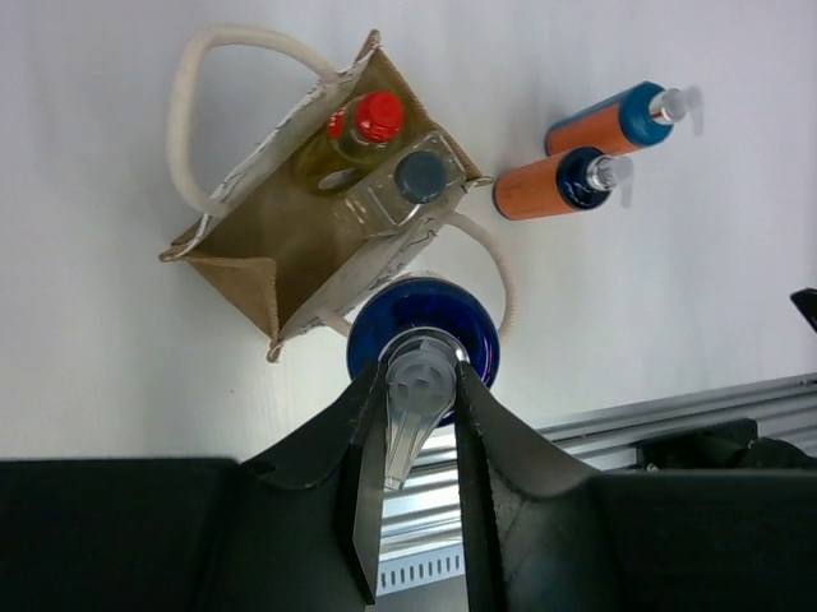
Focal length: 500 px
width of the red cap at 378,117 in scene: 3.0 cm
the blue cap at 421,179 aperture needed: 3.6 cm
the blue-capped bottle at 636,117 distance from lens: 43.7 cm
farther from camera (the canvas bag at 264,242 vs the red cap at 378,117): the canvas bag
